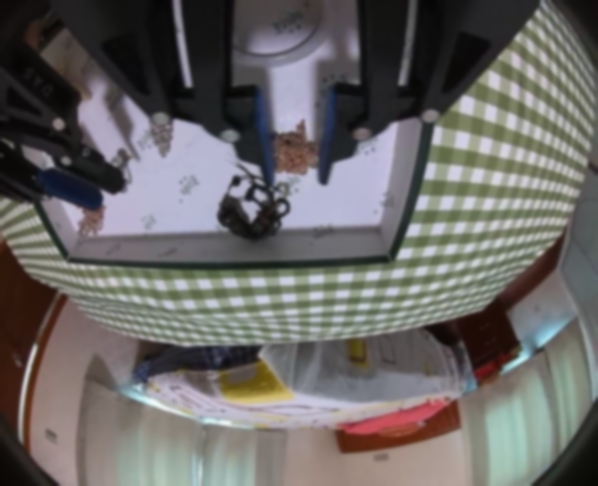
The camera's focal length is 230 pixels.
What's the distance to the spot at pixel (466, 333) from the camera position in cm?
approximately 137.1 cm
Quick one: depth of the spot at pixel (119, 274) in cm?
approximately 22.1 cm
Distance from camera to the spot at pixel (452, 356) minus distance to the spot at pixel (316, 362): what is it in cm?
approximately 82.2 cm
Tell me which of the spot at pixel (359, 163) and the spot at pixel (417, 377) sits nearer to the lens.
the spot at pixel (359, 163)
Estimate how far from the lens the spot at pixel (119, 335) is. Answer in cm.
approximately 113.8 cm
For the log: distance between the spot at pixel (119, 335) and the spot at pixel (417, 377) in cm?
approximately 178.5 cm
